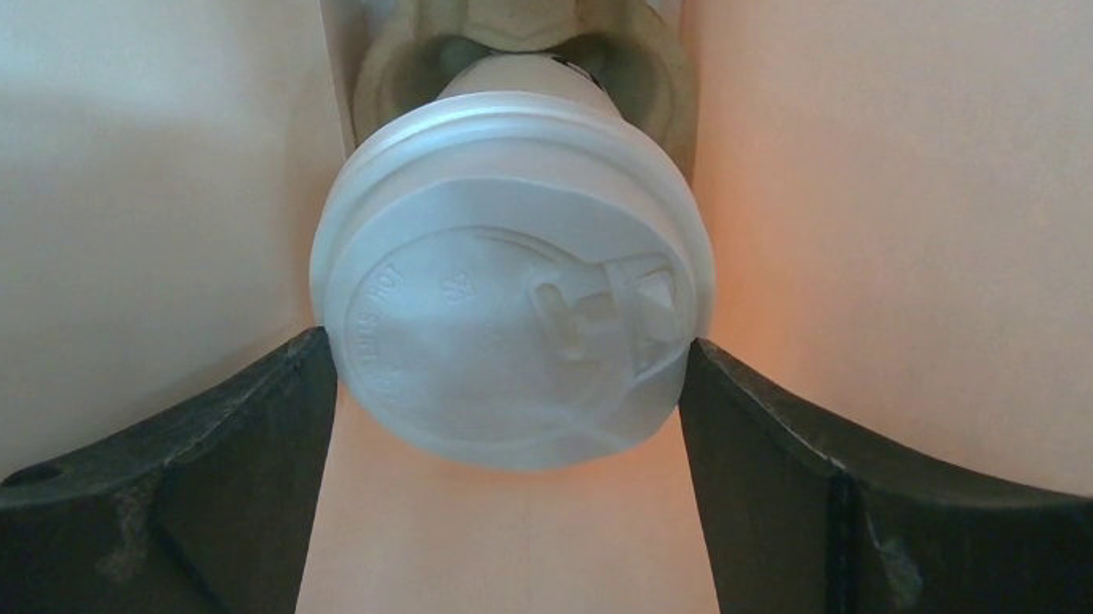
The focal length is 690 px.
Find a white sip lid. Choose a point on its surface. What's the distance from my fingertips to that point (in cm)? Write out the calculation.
Where the fingertips would meet: at (507, 350), depth: about 14.9 cm
White sip lid: at (513, 256), depth: about 12.4 cm
Ahead = object depth - fingertip depth = 12.4 - 14.9 = -2.5 cm
Right of the fingertips: about 0.2 cm
Down from the fingertips: about -2.0 cm
Straight-line distance = sqrt(ahead^2 + right^2 + down^2) = sqrt((-2.5)^2 + 0.2^2 + (-2.0)^2) = 3.2 cm
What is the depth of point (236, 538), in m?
0.095
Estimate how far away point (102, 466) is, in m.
0.077
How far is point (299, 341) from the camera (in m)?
0.134
